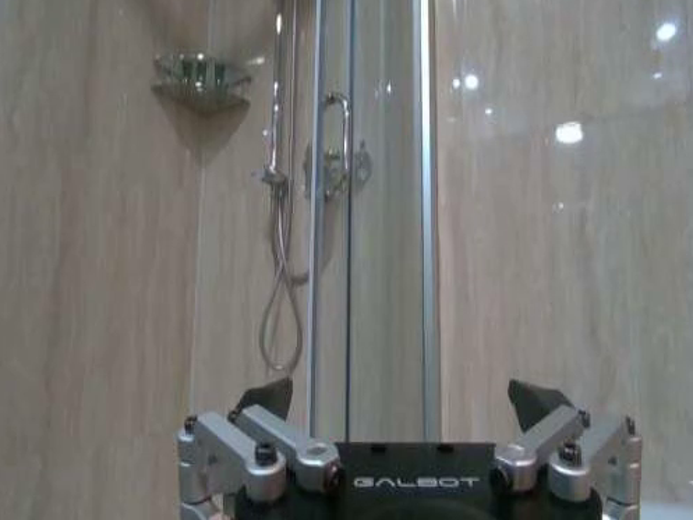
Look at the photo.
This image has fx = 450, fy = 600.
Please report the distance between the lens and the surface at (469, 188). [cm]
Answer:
109 cm
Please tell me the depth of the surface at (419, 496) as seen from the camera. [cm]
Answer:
13 cm
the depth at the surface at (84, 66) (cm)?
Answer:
125 cm
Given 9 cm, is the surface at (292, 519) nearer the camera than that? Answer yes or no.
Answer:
no
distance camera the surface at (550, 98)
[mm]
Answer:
1010 mm
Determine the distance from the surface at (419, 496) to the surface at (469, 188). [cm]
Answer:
102 cm
